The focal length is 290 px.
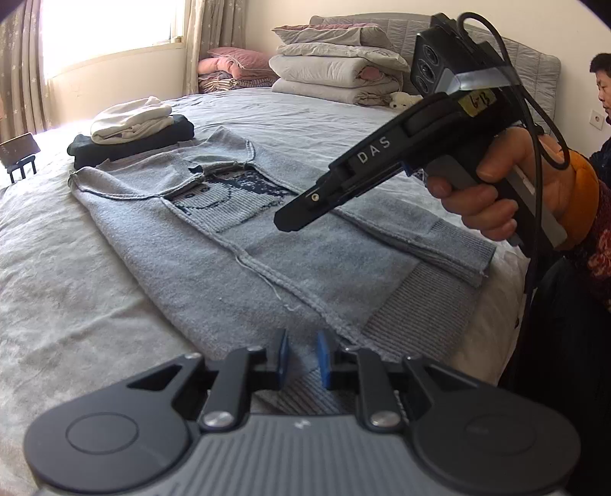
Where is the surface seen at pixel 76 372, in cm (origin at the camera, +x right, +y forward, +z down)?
(-13.7, 12.5, 6.4)

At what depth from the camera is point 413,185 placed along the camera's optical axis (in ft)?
1.281

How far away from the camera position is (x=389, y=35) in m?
1.298

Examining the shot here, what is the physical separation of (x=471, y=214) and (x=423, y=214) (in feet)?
0.387

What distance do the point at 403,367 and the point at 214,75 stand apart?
8.565ft

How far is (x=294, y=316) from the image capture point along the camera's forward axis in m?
0.178

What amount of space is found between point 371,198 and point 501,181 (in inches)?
6.54

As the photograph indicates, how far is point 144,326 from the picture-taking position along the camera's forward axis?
0.549ft

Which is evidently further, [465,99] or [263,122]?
[263,122]

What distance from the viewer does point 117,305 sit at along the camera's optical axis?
0.180 metres

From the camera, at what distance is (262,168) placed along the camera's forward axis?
0.386m

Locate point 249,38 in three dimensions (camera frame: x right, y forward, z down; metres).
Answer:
(-0.519, 2.152, -2.326)

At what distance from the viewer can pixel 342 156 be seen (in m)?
0.148

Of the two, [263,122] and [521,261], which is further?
[263,122]

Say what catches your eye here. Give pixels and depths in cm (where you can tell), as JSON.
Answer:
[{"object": "grey knit sweater", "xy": [267, 267], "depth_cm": 21.4}, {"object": "person", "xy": [601, 84]}]

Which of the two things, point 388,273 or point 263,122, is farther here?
point 263,122

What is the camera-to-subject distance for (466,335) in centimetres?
17.8

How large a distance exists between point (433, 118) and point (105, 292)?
257mm
